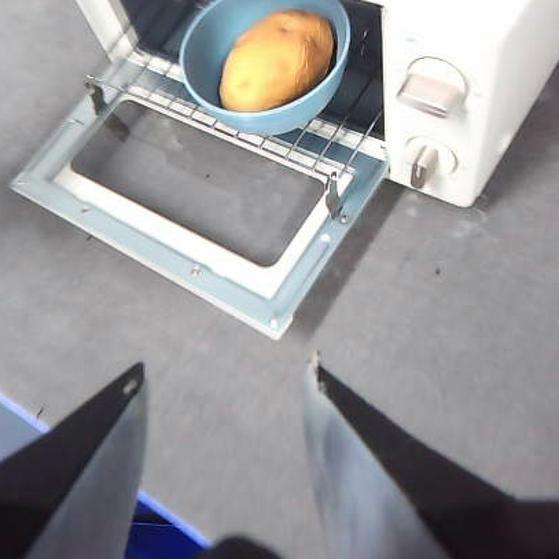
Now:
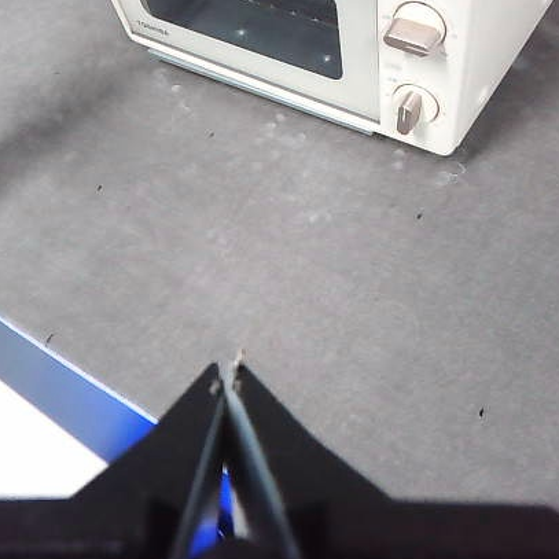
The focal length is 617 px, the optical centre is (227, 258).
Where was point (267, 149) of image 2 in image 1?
[268, 192]
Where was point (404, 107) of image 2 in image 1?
[418, 164]
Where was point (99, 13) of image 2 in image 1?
[82, 36]
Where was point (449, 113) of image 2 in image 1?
[469, 167]
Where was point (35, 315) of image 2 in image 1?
[23, 385]
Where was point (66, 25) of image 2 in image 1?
[47, 51]
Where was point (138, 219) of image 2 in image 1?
[131, 274]
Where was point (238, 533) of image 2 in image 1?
on the gripper
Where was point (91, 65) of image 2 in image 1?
[75, 96]
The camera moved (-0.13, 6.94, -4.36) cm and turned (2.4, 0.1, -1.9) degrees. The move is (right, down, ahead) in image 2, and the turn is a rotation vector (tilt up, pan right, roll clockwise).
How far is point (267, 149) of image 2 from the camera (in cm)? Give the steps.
Same point in image 1: (268, 192)
Lens distortion: small
Without the rotation = (268, 192) rotated by (-2.4, -0.1, 1.9) degrees = (269, 219)
Disparity in y = 219 - 149 = 70 px
Pixels from centre = 219 - 258 = -39 px
Depth = (focal length × move down - pixels from centre × move ahead) / disparity = (617 × 6.94 - (-39) × (-4.36)) / 70 = (4281.98 - 170.04) / 70 = 4111.94 / 70 = 58.7 cm
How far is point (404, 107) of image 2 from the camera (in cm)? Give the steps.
Same point in image 1: (418, 164)
Lens distortion: small
Without the rotation = (418, 164) rotated by (-2.4, -0.1, 1.9) degrees = (418, 197)
Disparity in y = 197 - 107 = 90 px
Pixels from centre = 197 - 258 = -61 px
Depth = (focal length × move down - pixels from centre × move ahead) / disparity = (617 × 6.94 - (-61) × (-4.36)) / 90 = (4281.98 - 265.96) / 90 = 4016.02 / 90 = 44.6 cm
